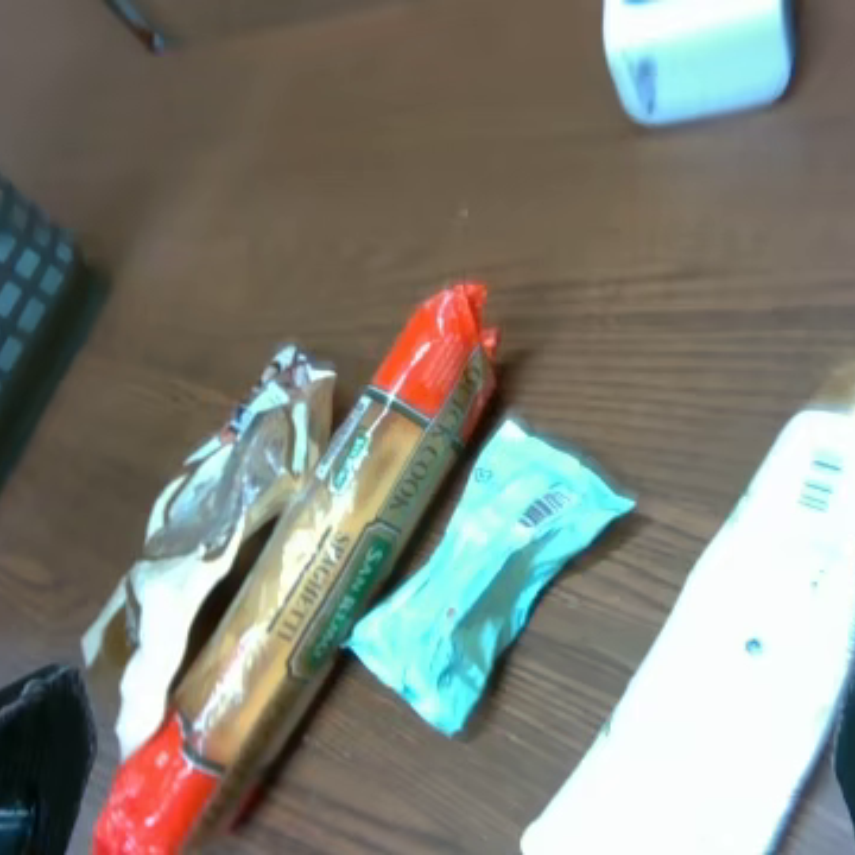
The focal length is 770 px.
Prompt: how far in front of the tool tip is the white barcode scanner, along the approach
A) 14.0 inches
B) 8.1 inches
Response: A

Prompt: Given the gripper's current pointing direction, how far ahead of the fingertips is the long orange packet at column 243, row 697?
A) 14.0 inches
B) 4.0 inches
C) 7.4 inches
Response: C

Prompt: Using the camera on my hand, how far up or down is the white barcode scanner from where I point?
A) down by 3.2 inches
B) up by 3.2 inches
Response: B

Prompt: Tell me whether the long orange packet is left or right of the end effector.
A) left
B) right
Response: A

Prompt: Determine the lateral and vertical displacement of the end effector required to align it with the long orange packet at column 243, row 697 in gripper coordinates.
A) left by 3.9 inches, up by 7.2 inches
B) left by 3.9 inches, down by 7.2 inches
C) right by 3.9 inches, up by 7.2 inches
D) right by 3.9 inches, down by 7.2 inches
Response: B

